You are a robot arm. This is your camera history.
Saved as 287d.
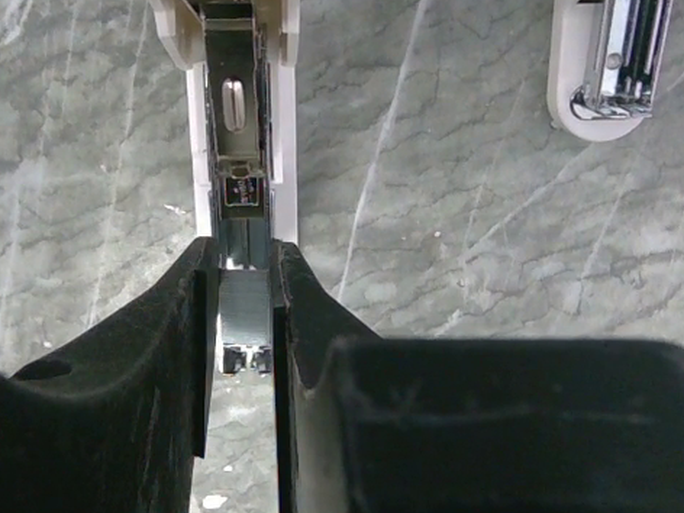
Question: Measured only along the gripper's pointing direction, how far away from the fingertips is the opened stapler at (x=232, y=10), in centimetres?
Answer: 2.5 centimeters

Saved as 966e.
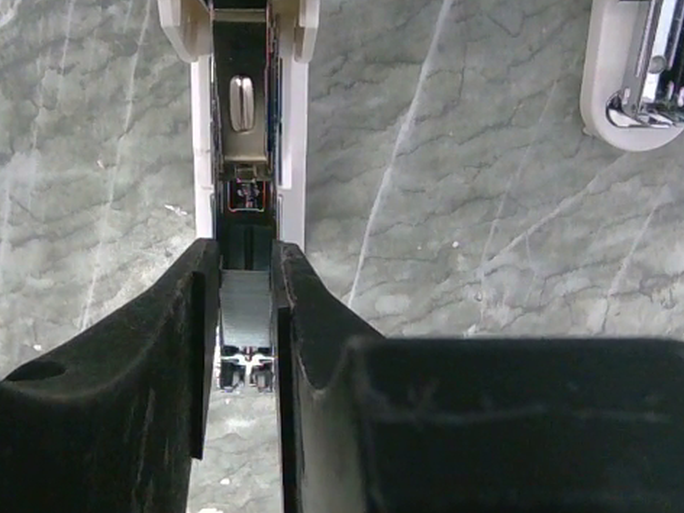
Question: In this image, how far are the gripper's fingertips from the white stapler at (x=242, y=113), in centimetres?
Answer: 3.6 centimeters

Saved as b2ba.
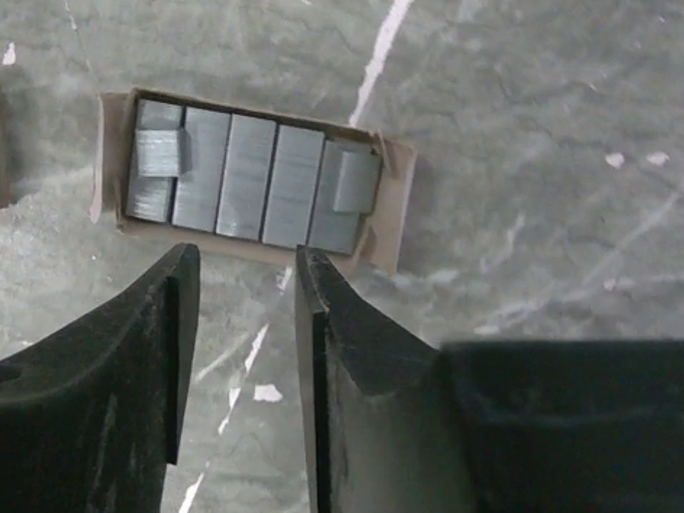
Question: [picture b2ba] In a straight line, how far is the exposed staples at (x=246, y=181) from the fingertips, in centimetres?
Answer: 3.4 centimeters

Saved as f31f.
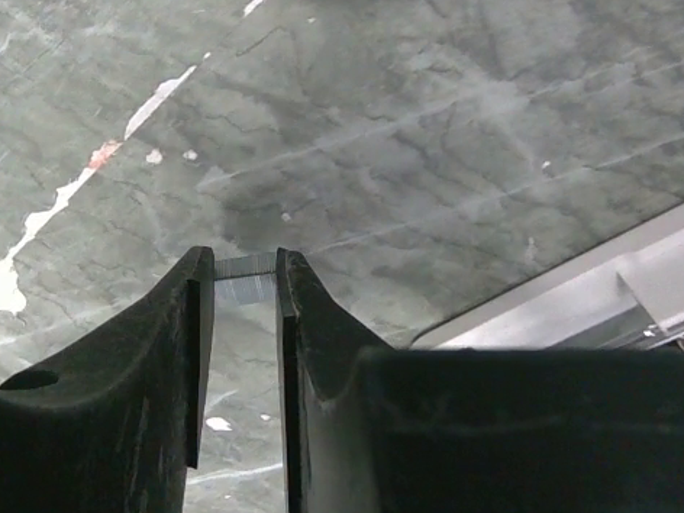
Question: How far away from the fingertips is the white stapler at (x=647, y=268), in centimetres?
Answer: 9.6 centimeters

